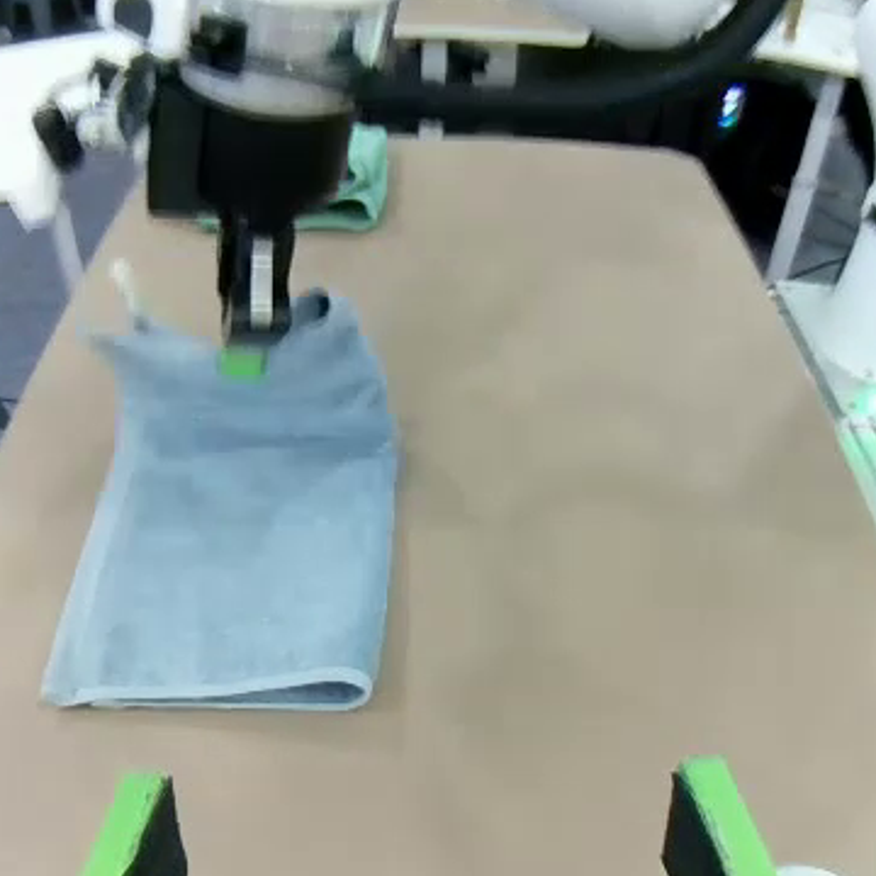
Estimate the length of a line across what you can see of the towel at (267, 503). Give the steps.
True size ≈ 18.5 cm
Endpoints: (103, 495), (392, 510)
Size in the image = √((392 - 103)² + (510 - 495)²) = 289 px
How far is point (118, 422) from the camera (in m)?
0.58
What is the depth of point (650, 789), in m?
0.42
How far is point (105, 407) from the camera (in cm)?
59.5
